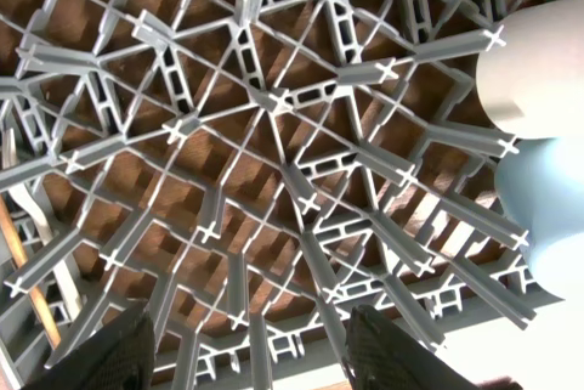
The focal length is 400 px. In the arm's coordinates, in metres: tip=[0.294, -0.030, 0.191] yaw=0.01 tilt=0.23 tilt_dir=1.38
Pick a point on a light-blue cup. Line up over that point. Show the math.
Light-blue cup: pixel (578, 209)
Where the gripper would land: (240, 171)
Gap right in the picture: about 0.172 m
Gap up in the picture: about -0.002 m
Picture right, in the arm's axes = (cos(yaw), sin(yaw)) = (cos(0.01), sin(0.01)) = (1.000, 0.010)
Picture up, in the arm's axes = (-sin(yaw), cos(yaw)) = (-0.010, 1.000)
Move = gap right * picture right + gap up * picture up = 0.172 * (1.000, 0.010) + (-0.002) * (-0.010, 1.000) = (0.172, 0.000) m
New position = tip + move = (0.294, -0.030) + (0.172, 0.000) = (0.466, -0.030) m
Distance to move = sqrt(0.172^2 + 0.000^2) = 0.172 m
Lined up before the move (within 0.02 m)? 0.172 >= 0.02, so no
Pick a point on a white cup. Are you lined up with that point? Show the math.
White cup: pixel (570, 65)
Where the gripper would land: (240, 171)
Gap right in the picture: about 0.156 m
Gap up in the picture: about 0.069 m
Picture right, in the arm's axes = (cos(yaw), sin(yaw)) = (cos(0.01), sin(0.01)) = (1.000, 0.010)
Picture up, in the arm's axes = (-sin(yaw), cos(yaw)) = (-0.010, 1.000)
Move = gap right * picture right + gap up * picture up = 0.156 * (1.000, 0.010) + 0.069 * (-0.010, 1.000) = (0.155, 0.071) m
New position = tip + move = (0.294, -0.030) + (0.155, 0.071) = (0.449, 0.041) m
Distance to move = sqrt(0.155^2 + 0.071^2) = 0.170 m
Lined up (within 0.02 m)? 0.170 >= 0.02, so no
